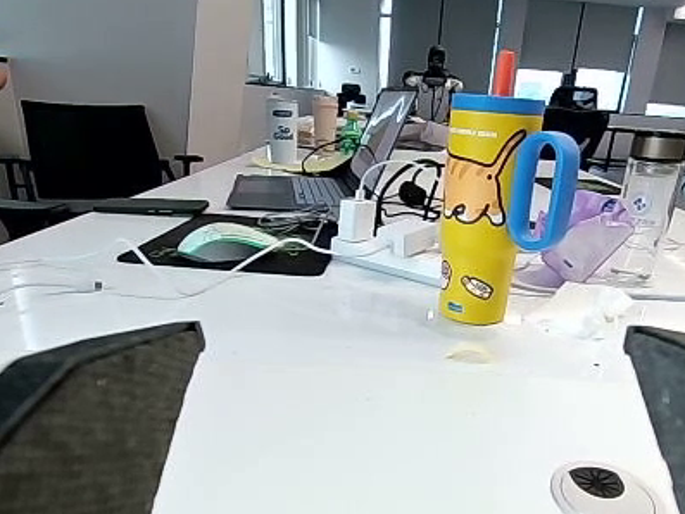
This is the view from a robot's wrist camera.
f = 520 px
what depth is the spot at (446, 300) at About 50.3 cm.
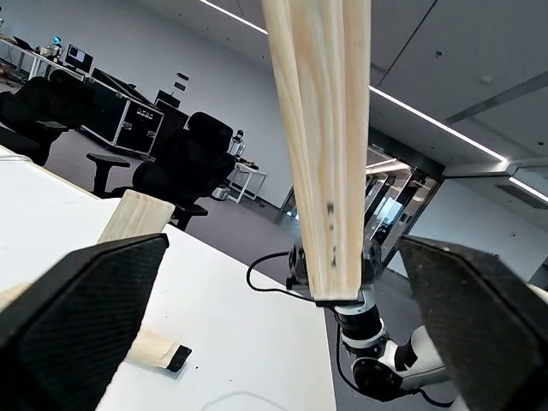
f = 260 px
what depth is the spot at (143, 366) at About 33.6 cm.
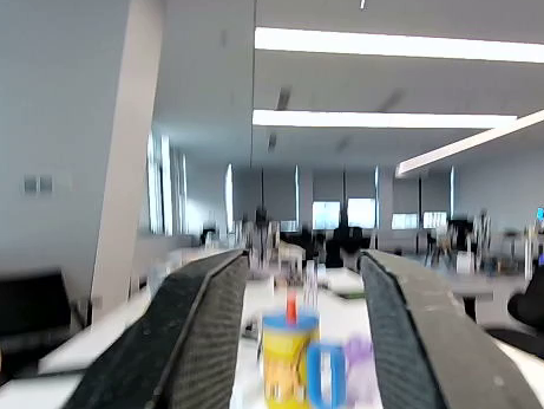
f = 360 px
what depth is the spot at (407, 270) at About 7.3 cm.
